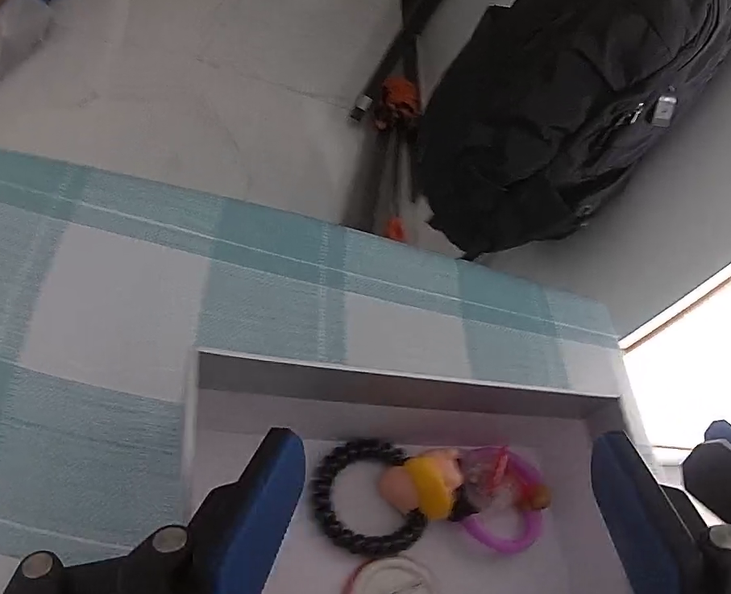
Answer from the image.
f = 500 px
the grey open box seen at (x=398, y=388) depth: 167 millimeters
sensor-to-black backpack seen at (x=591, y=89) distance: 372 millimeters
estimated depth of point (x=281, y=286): 238 millimeters
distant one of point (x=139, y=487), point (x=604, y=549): Point (x=604, y=549)
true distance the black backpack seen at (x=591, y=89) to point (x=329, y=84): 898 millimeters
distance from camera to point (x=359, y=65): 1269 millimeters
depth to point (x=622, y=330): 437 millimeters
